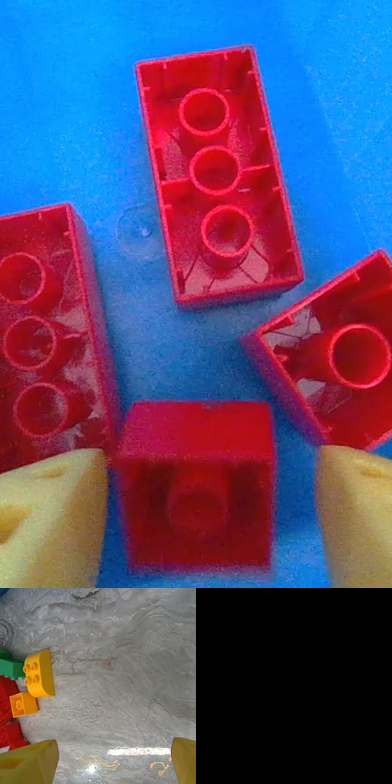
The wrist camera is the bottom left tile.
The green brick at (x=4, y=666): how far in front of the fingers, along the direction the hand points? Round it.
around 5 in
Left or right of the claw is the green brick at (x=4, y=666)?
left
